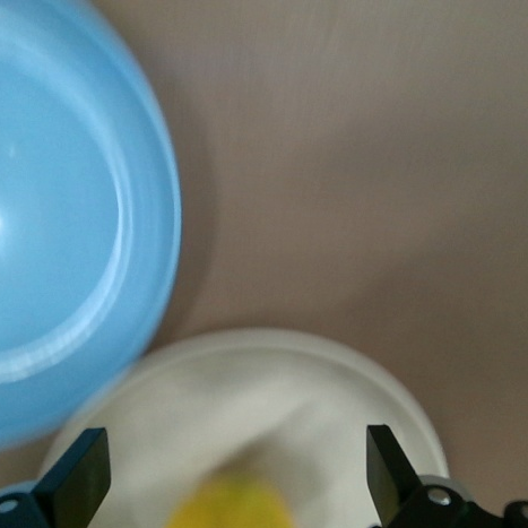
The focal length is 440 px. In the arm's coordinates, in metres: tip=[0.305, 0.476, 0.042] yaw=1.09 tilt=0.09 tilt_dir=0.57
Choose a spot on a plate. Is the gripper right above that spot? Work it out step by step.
Plate: at (276, 379)
Going straight down, the gripper lands at: (237, 382)
Offset right in the image ≈ 0.018 m
Offset up in the image ≈ 0.002 m
Image right, in the arm's axes = (cos(yaw), sin(yaw)) = (cos(1.09), sin(1.09)) = (0.462, 0.887)
Image up, in the arm's axes = (-sin(yaw), cos(yaw)) = (-0.887, 0.462)
Move = offset right × image right + offset up × image up = 0.018 × (0.462, 0.887) + 0.002 × (-0.887, 0.462) = (0.007, 0.017) m
Goal = tip + move = (0.305, 0.476) + (0.007, 0.017) = (0.312, 0.493) m
Length of the move = √(0.007² + 0.017²) = 0.018 m
Lined up (within 0.02 m)? 0.018 < 0.02, so yes
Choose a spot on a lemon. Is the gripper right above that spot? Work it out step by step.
Lemon: at (233, 516)
Going straight down, the gripper lands at: (237, 382)
Offset right in the image ≈ -0.004 m
Offset up in the image ≈ -0.059 m
Image right, in the arm's axes = (cos(yaw), sin(yaw)) = (cos(1.09), sin(1.09)) = (0.462, 0.887)
Image up, in the arm's axes = (-sin(yaw), cos(yaw)) = (-0.887, 0.462)
Move = offset right × image right + offset up × image up = -0.004 × (0.462, 0.887) + (-0.059) × (-0.887, 0.462) = (0.050, -0.031) m
Goal = tip + move = (0.305, 0.476) + (0.050, -0.031) = (0.355, 0.445) m
Length of the move = √(0.050² + (-0.031)²) = 0.059 m
Lined up (within 0.02 m)? 0.059 ≥ 0.02, so no
